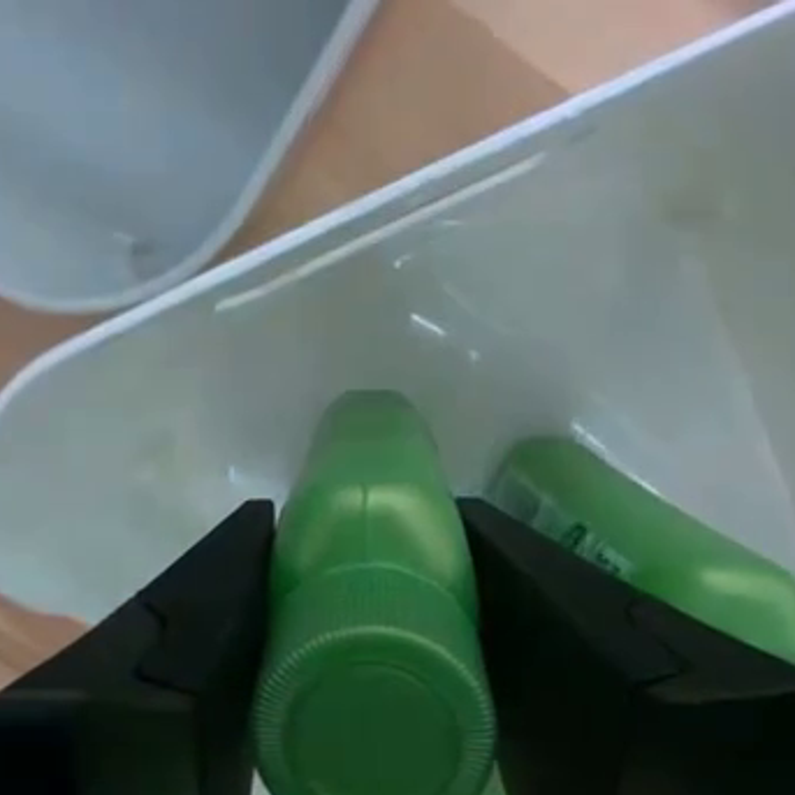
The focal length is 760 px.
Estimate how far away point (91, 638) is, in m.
0.068
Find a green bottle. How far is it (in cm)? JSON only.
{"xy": [557, 487], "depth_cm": 13.5}
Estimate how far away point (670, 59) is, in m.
0.081
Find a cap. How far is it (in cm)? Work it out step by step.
Position in the image: (372, 721)
Endpoints: (258, 697), (490, 697)
Size in pixels = 490 - 258 = 232 px
Real size ~ 2.1 cm
Depth = focal length * real size / size in pixels = 760 * 2.1 / 232 = 6.9 cm
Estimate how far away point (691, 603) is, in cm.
9.0
